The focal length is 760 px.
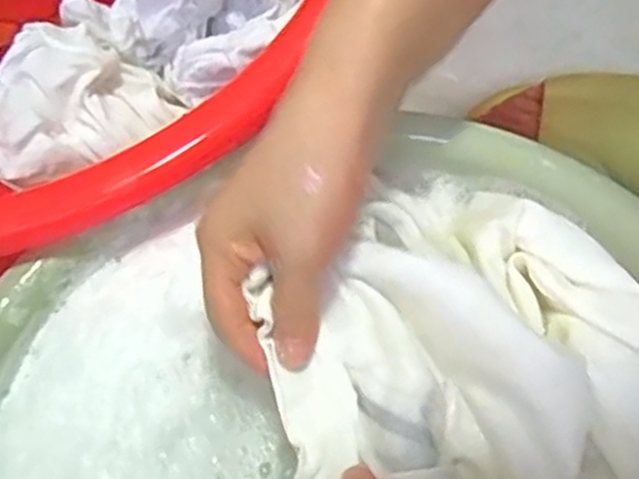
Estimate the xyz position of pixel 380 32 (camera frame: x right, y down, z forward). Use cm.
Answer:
(2.3, -7.9, 29.0)

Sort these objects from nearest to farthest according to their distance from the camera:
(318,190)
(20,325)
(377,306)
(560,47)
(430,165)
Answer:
(318,190), (377,306), (20,325), (430,165), (560,47)

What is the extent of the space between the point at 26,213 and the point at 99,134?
0.09 m

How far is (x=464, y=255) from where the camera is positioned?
1.268ft

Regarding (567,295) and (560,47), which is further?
(560,47)

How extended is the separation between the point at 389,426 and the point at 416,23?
0.529 feet

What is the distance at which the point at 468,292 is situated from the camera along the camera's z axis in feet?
1.11

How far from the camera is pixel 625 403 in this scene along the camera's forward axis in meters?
0.34

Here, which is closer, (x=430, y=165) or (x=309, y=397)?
(x=309, y=397)

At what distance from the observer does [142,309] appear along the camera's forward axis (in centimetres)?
37.4

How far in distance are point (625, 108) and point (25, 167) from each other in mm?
364

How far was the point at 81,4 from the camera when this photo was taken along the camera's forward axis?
488 millimetres

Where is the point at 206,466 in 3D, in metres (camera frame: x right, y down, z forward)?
(-0.052, 0.104, 0.345)

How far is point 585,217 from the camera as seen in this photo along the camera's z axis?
1.243 feet

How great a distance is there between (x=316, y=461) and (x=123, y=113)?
23.6 centimetres

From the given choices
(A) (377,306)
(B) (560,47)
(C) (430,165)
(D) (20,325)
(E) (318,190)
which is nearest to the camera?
(E) (318,190)

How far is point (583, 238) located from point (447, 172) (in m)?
0.08

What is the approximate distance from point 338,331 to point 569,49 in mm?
391

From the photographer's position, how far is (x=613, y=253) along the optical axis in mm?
372

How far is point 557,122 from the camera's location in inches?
19.53

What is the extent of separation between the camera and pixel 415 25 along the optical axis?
293mm

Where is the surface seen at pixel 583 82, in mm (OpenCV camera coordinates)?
(177, -105, 508)

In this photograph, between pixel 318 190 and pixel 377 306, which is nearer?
pixel 318 190
